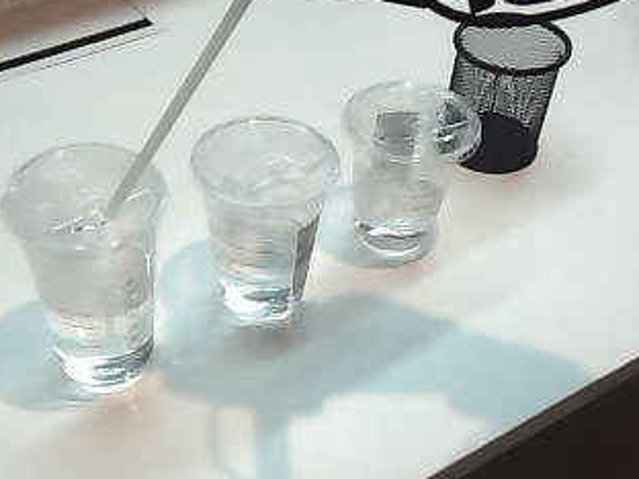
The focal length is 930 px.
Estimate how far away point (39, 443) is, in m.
0.597
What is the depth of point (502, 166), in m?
0.780
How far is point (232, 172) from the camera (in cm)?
60.1
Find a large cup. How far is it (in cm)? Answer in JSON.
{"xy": [89, 256], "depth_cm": 52.1}
